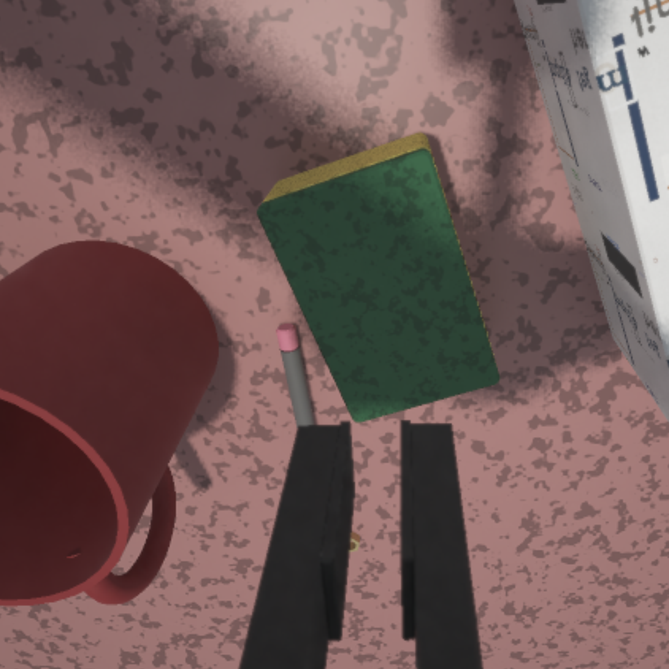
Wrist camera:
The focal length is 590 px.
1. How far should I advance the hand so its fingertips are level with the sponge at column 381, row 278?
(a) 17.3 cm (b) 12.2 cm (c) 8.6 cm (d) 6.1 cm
(c) 8.6 cm
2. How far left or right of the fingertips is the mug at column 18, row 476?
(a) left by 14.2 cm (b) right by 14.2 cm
(a) left by 14.2 cm
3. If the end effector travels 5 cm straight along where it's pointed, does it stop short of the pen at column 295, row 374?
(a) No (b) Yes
(b) Yes
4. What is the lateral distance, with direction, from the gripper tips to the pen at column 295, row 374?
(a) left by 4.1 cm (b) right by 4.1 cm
(a) left by 4.1 cm
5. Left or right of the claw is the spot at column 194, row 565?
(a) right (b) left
(b) left
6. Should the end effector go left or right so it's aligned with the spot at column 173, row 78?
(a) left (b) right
(a) left
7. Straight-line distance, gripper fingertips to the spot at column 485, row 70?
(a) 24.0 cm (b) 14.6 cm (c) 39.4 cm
(b) 14.6 cm
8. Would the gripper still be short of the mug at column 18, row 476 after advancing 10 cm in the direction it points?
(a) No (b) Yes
(a) No
